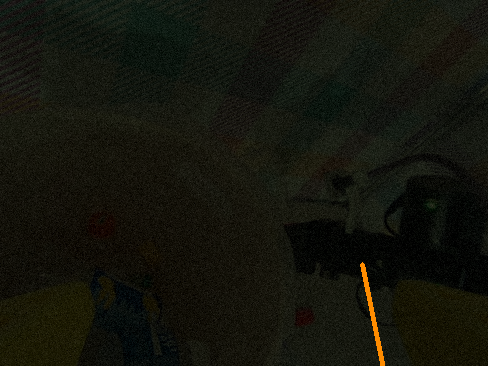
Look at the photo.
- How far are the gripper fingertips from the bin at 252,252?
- 20.0 centimeters.
